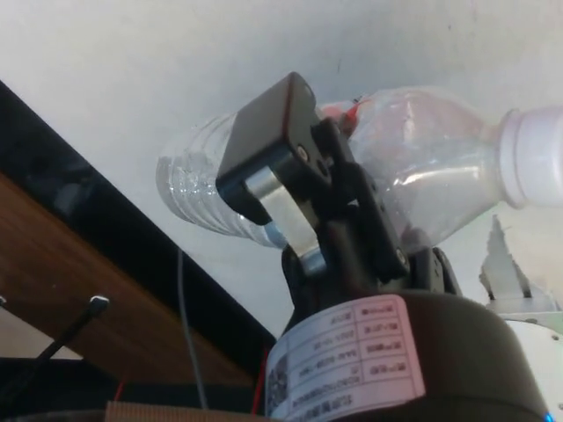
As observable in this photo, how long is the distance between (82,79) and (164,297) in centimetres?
53.4

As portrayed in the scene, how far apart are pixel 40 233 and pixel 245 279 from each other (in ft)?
1.07

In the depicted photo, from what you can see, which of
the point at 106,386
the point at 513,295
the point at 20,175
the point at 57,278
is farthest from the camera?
the point at 106,386

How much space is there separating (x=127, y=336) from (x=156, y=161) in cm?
63.4

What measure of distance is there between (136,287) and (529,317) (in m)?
0.59

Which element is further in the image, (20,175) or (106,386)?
(106,386)

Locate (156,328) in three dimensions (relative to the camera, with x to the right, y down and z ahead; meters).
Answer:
(-0.238, 0.203, 1.008)

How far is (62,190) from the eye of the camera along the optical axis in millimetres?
711

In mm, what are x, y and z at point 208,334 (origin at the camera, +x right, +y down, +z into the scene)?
(-145, 222, 1045)

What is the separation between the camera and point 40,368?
2.908 feet

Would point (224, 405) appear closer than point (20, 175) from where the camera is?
No

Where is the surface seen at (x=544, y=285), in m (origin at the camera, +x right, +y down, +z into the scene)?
(0.261, 0.065, 0.538)

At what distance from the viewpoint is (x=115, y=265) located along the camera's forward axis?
0.85m

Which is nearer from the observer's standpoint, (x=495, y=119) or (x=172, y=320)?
(x=495, y=119)

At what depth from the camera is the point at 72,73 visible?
1.533ft

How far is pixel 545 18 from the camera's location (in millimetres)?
347

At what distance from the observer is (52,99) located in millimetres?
501

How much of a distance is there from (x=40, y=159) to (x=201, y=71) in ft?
1.09

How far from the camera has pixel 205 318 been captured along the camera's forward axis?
40.75 inches

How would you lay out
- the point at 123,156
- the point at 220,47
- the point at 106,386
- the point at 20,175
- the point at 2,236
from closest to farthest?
the point at 220,47, the point at 123,156, the point at 20,175, the point at 2,236, the point at 106,386

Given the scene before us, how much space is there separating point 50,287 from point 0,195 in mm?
266

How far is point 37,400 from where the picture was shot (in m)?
1.31

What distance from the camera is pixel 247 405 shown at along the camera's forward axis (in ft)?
3.75
